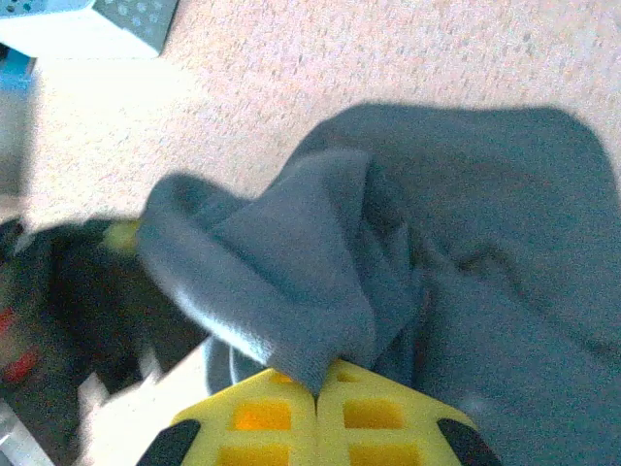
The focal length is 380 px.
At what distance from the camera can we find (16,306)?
0.11 meters

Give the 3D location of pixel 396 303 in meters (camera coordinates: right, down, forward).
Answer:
(0.045, 0.035, 0.202)

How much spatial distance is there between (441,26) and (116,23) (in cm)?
28.7

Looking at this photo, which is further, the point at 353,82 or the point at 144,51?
the point at 144,51

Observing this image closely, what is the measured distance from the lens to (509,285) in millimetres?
215

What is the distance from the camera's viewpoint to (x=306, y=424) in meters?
0.06

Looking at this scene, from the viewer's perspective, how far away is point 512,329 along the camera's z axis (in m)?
0.20

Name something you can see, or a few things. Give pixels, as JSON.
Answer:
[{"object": "t-shirt", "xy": [291, 282]}]

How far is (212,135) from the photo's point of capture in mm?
351

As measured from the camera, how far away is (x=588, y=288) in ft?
0.65

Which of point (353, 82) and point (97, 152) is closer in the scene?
point (353, 82)

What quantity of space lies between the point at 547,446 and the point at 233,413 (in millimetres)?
184

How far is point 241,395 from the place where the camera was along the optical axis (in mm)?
72

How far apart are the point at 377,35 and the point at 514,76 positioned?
0.11 m

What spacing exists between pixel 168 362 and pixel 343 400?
107 mm

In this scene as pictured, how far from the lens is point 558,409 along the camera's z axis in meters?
0.18

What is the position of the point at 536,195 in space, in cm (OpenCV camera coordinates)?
(13.1, -2.4, 21.9)

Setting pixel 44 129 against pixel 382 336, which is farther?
pixel 44 129
